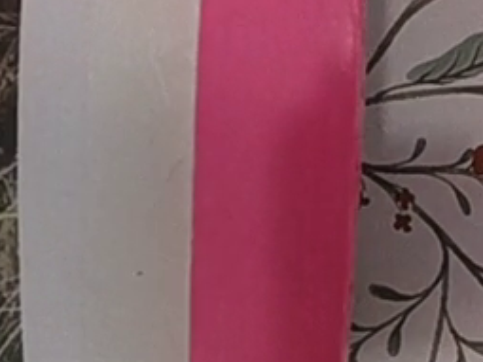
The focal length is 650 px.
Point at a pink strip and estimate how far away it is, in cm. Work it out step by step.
Pixel: (279, 50)
Endpoints: (193, 266), (350, 271)
Apparent size = sqrt((350 - 193)^2 + (271 - 266)^2) = 157 px
True size: about 2.2 cm
Distance = focal length * true size / apparent size = 650 * 2.2 / 157 = 9.1 cm
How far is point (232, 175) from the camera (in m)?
0.090
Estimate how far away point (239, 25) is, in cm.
8.7
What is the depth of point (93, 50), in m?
0.135
